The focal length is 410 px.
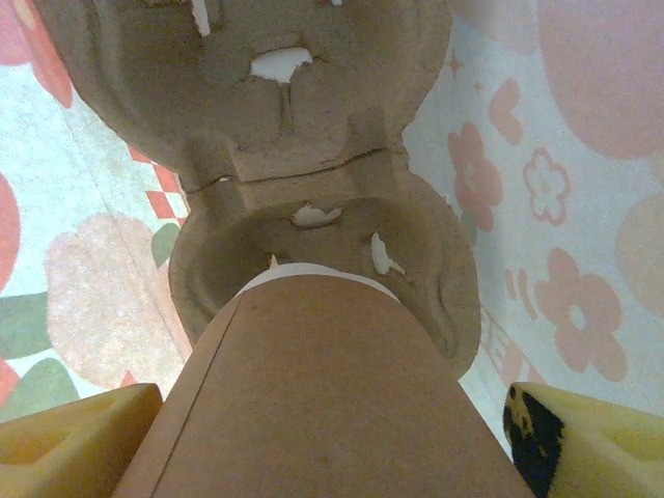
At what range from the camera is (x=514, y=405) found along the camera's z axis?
89mm

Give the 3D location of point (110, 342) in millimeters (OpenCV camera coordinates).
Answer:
(-113, 48, 211)

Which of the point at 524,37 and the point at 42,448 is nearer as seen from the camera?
the point at 42,448

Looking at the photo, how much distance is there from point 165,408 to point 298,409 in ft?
0.088

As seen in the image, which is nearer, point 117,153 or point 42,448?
point 42,448

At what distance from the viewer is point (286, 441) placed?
60 mm

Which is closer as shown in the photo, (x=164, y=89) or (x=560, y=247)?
(x=164, y=89)

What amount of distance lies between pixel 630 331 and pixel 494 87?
0.503 ft

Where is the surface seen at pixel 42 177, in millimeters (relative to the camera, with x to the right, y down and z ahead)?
(-125, -32, 176)

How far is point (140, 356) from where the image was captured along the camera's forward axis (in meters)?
0.215

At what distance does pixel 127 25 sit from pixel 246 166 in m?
0.059

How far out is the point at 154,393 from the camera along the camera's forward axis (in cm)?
8.9

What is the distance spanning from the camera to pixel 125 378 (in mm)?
221

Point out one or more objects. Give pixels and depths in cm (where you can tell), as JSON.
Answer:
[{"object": "takeout coffee", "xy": [322, 394], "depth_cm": 6.9}, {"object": "pulp cup carrier", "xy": [311, 156]}]

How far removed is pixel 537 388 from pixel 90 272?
0.194 metres

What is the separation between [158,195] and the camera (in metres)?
0.182

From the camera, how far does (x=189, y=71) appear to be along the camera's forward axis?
144 millimetres

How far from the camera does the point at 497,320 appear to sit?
22.0 centimetres
